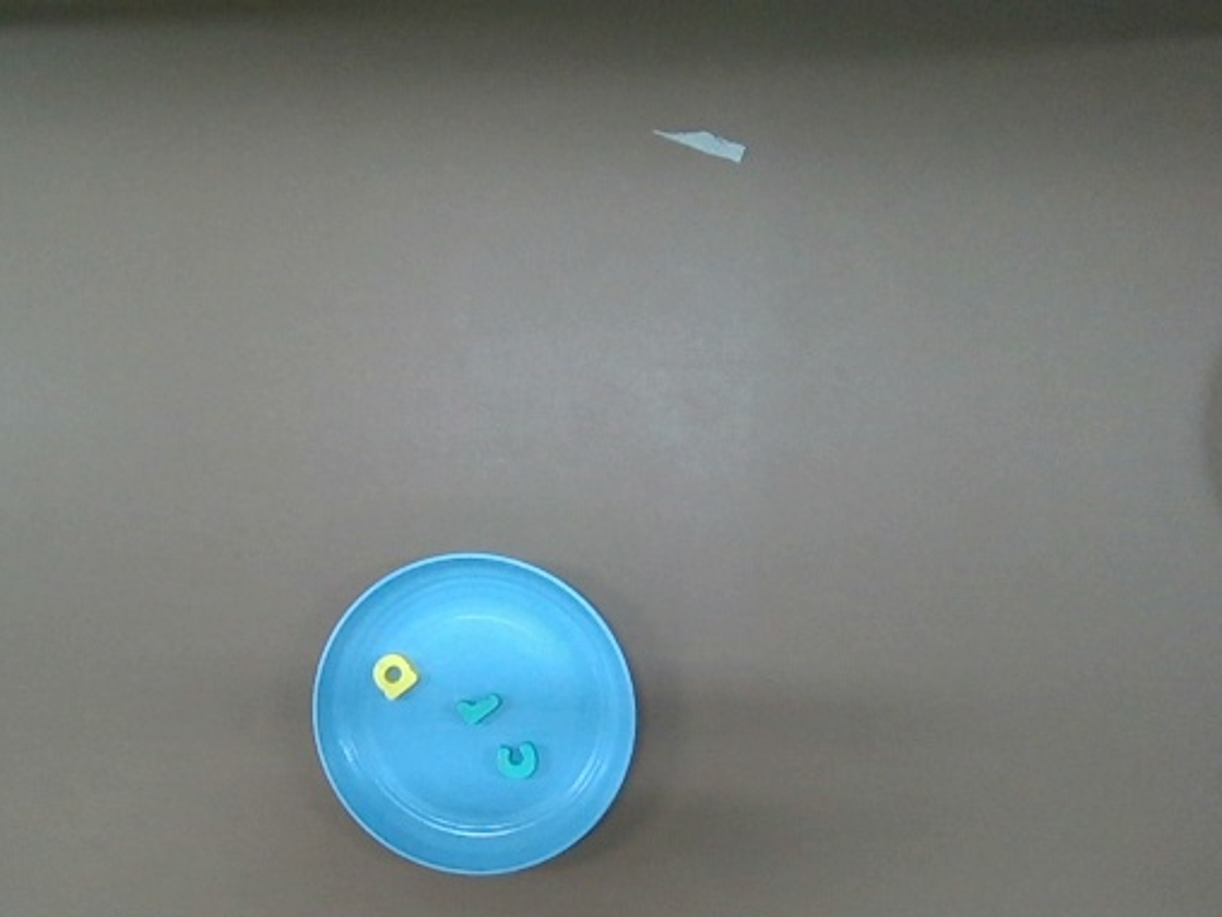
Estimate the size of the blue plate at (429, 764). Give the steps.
Actual span: about 19.8 cm
Opposite edges: (313, 713), (636, 713)
Span in pixels = 636 - 313 = 323 px
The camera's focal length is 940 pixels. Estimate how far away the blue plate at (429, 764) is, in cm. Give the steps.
Depth = focal length * actual span / span in pixels = 940 * 19.8 / 323 = 57.6 cm
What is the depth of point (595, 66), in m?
0.55
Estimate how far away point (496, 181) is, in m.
0.56
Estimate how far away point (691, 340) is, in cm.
55.7
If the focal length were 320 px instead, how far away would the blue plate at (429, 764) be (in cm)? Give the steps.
Depth = focal length * actual span / span in pixels = 320 * 19.8 / 323 = 19.6 cm
